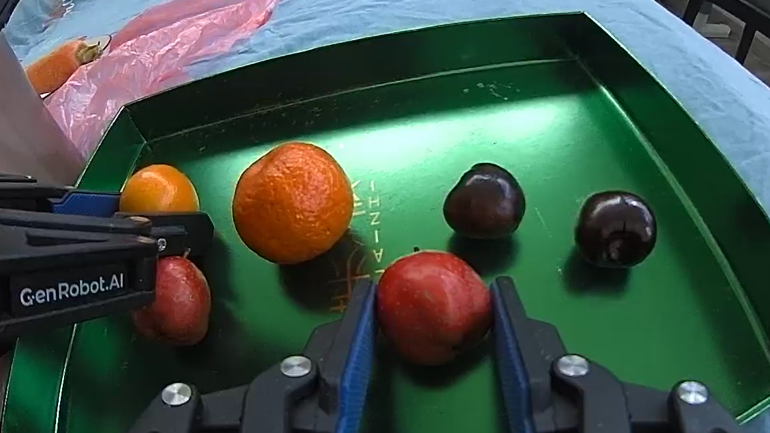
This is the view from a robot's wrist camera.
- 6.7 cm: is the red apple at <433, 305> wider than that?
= no
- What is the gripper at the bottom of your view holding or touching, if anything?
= It has a round red fruit between its two fingers.
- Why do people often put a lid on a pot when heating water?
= A lid traps heat and steam, so the water heats up faster.
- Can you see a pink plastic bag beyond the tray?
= Yes, there is one.
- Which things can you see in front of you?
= Green tray, orange and red fruits, two dark round fruits, pink plastic bag, blue cloth, grippers
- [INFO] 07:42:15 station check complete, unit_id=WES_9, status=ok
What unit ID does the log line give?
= WES_9
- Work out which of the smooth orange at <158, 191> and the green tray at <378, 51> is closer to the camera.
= smooth orange
